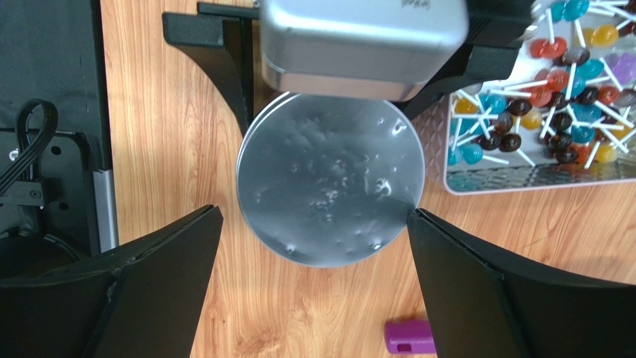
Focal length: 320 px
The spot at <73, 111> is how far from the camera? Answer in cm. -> 20.9 cm
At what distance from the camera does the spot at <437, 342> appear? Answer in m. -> 0.115 m
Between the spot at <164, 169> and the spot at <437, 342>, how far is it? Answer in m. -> 0.202 m
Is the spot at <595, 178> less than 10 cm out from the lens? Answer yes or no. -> no
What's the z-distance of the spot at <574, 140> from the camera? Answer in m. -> 0.240 m
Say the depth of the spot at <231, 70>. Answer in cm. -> 14.3 cm
